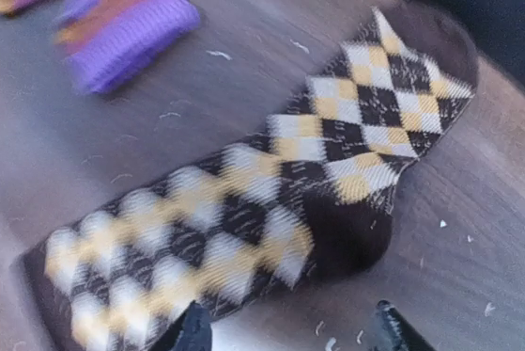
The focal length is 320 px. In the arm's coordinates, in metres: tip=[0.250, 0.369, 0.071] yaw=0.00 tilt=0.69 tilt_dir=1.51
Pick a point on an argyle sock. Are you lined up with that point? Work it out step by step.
Argyle sock: at (288, 207)
Spot straight below the gripper: (282, 290)
Gap right in the picture ≈ 0.003 m
Gap up in the picture ≈ 0.042 m
Picture right, in the arm's axes = (cos(yaw), sin(yaw)) = (cos(0.00), sin(0.00)) = (1.000, 0.000)
Picture up, in the arm's axes = (-sin(yaw), cos(yaw)) = (0.000, 1.000)
Move = gap right × picture right + gap up × picture up = 0.003 × (1.000, 0.000) + 0.042 × (0.000, 1.000) = (0.003, 0.042) m
Target = tip + move = (0.250, 0.369) + (0.003, 0.042) = (0.253, 0.411) m
Distance to move = √(0.003² + 0.042²) = 0.042 m
Lined up (within 0.02 m)? 0.042 ≥ 0.02, so no
